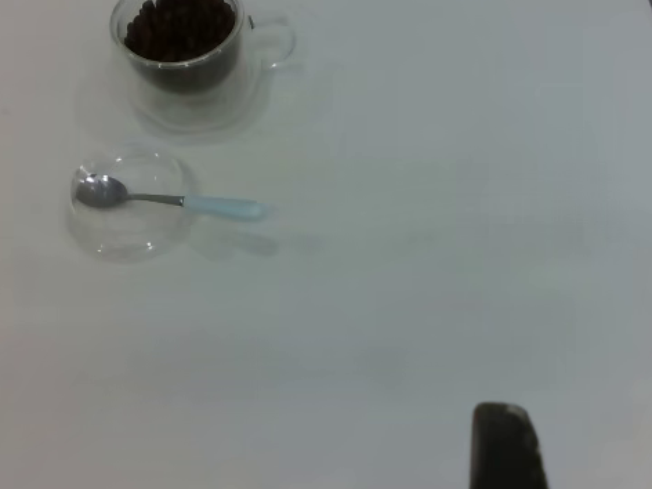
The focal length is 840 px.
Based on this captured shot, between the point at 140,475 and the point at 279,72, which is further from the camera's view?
the point at 279,72

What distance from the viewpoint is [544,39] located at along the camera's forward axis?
642 mm

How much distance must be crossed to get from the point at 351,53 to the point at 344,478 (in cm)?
32.8

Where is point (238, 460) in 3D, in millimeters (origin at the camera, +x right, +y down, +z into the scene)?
(-50, 123, 484)

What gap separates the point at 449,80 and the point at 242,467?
1.049 ft

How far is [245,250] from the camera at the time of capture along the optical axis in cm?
55.9

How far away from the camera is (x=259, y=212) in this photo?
53.6 centimetres

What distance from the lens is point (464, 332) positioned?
1.697 feet

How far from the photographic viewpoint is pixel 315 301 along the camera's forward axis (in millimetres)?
535

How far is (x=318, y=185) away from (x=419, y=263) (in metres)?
0.09

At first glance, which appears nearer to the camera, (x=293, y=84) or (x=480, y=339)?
(x=480, y=339)

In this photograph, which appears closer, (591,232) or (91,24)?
(591,232)

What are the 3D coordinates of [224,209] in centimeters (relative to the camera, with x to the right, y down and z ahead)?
(-6.5, -2.3, 54.2)

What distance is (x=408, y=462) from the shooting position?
477 millimetres

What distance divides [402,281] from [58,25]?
357 millimetres

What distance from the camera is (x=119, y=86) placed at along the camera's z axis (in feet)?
2.11

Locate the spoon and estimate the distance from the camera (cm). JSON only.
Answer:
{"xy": [181, 199], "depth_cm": 57.6}

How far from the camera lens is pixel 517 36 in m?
0.65
